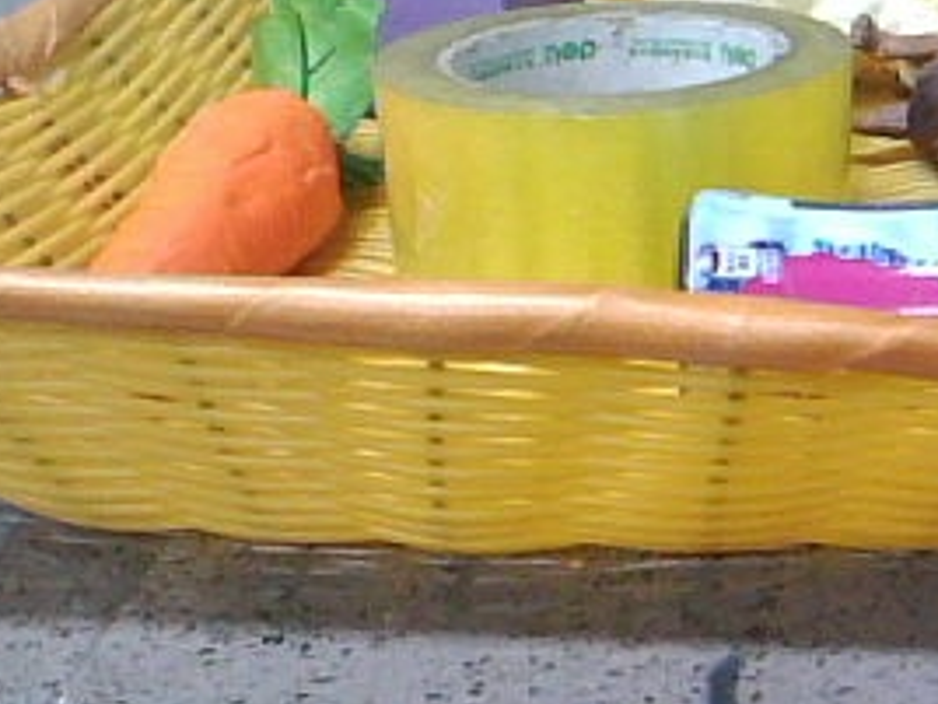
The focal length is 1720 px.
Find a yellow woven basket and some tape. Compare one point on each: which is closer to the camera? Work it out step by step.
Yellow woven basket: at (568, 418), depth: about 26.2 cm
Tape: at (610, 134), depth: about 35.2 cm
Depths: 26.2 < 35.2
Closer to the camera: yellow woven basket
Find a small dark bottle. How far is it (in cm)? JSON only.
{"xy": [908, 250], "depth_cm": 30.0}
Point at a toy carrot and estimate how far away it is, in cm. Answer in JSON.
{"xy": [229, 187], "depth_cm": 37.9}
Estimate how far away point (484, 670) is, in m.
0.278
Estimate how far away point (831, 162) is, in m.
0.382
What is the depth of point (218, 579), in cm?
30.4
